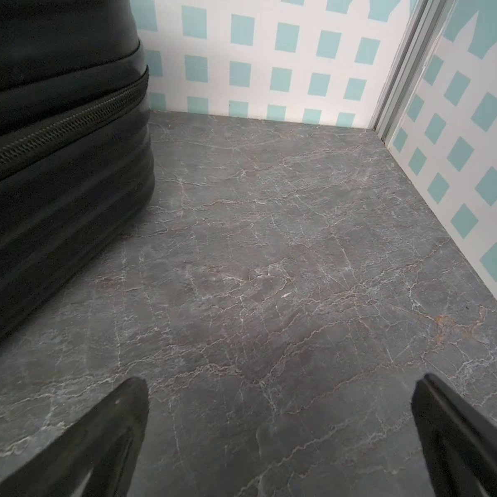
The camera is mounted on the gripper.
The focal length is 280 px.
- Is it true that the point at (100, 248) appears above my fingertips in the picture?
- yes
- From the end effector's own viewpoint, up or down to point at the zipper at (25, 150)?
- up
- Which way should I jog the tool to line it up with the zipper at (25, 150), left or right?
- left
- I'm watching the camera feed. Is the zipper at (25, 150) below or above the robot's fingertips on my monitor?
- above
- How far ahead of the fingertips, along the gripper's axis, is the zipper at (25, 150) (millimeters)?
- about 74mm
